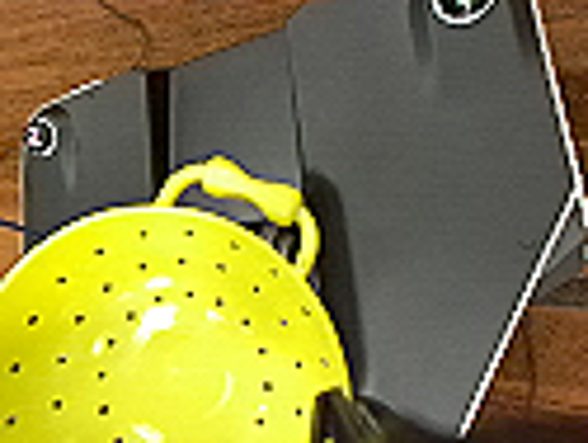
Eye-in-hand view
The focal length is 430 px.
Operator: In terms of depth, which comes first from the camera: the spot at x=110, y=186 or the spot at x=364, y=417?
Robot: The spot at x=364, y=417, by the look of it.
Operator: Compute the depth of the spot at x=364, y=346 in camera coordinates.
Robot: Somewhere near 37.9cm.
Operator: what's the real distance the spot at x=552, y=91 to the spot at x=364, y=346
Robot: 26.7cm or so.
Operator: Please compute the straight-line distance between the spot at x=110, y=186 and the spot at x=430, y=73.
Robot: Somewhere around 39.1cm.
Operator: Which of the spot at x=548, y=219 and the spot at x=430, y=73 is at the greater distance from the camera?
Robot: The more distant is the spot at x=430, y=73.
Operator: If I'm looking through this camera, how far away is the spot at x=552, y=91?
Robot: 35.9cm, roughly.
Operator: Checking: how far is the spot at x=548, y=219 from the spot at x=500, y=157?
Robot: Straight line: 6.3cm.
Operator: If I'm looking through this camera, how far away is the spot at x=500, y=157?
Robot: Estimated at 36.9cm.
